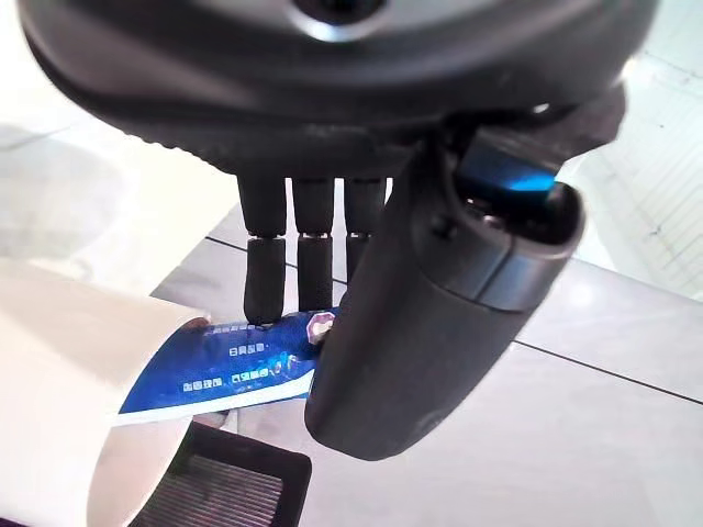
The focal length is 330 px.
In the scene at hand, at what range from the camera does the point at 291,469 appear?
17.55 inches

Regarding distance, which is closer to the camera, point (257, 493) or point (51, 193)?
point (51, 193)

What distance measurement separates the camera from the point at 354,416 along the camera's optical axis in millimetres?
69

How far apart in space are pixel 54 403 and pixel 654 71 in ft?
1.566

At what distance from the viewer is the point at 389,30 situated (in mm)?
36

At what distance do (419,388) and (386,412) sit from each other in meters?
0.010

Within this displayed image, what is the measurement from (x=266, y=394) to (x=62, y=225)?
0.163m

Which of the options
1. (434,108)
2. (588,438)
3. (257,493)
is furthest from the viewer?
(588,438)

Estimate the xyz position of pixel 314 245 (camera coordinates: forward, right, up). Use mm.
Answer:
(136, -15, 12)

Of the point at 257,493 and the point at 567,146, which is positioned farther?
the point at 257,493

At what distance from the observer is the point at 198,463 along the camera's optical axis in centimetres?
46.2

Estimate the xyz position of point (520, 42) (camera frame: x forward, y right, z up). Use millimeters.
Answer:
(37, 19, 26)

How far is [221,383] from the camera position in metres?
0.080

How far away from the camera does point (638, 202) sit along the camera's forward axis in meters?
0.389

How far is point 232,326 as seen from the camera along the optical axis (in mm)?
90

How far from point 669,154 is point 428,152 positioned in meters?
0.459

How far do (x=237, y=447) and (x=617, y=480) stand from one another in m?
0.860

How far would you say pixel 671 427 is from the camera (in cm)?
62.8

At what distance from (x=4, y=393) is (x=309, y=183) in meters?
0.103

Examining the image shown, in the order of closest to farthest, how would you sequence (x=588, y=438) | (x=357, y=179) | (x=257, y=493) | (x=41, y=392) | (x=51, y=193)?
(x=41, y=392)
(x=357, y=179)
(x=51, y=193)
(x=257, y=493)
(x=588, y=438)

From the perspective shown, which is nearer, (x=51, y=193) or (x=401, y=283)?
(x=401, y=283)

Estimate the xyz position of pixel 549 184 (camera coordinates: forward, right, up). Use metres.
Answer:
(0.049, 0.030, 0.013)

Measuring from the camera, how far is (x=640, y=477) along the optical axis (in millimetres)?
722
